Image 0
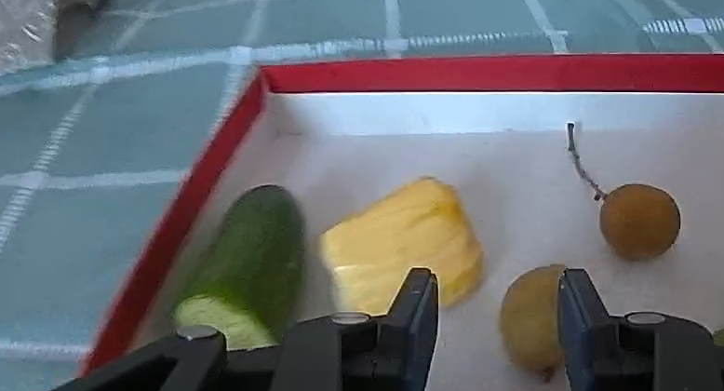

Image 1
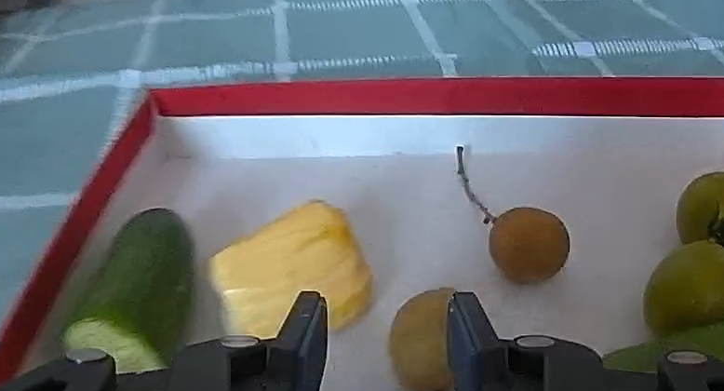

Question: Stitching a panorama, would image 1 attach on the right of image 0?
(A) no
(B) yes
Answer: B

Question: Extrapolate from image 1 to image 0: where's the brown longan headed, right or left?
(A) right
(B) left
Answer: A

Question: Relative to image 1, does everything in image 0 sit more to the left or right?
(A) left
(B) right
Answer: B

